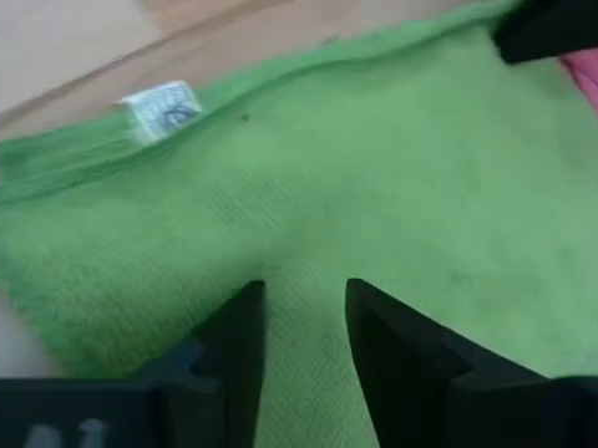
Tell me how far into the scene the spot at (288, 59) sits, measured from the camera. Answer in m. 0.144 metres.
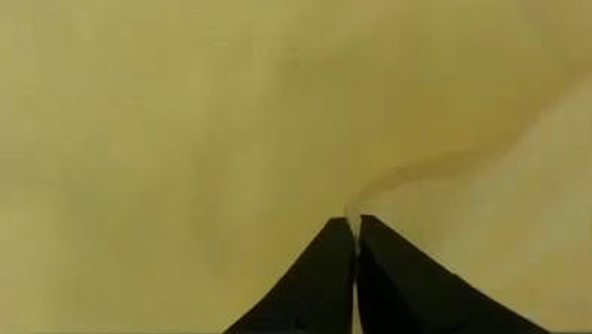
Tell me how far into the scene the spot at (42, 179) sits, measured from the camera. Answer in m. 0.147 metres.
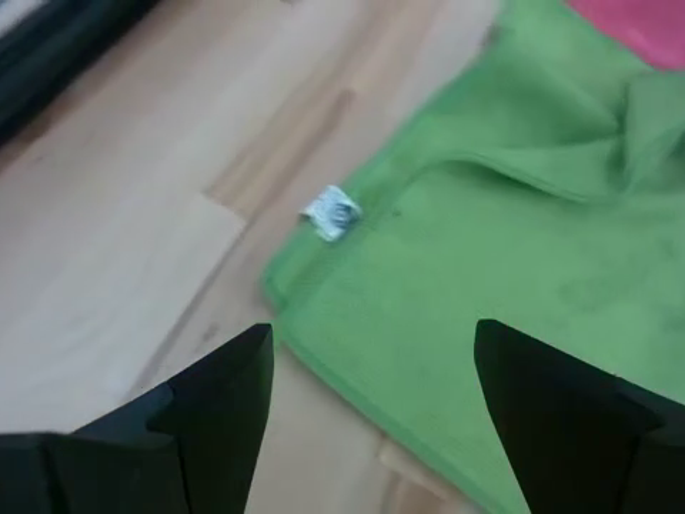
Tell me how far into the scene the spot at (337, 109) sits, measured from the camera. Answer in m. 0.229 metres.
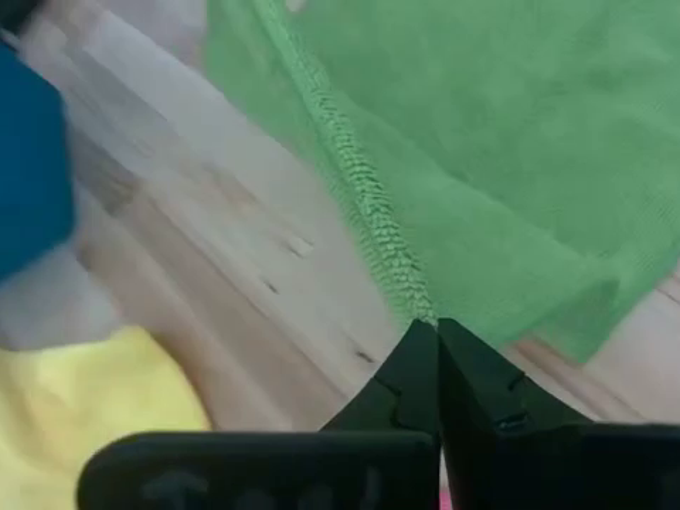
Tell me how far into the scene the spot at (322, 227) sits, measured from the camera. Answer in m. 0.288 metres.
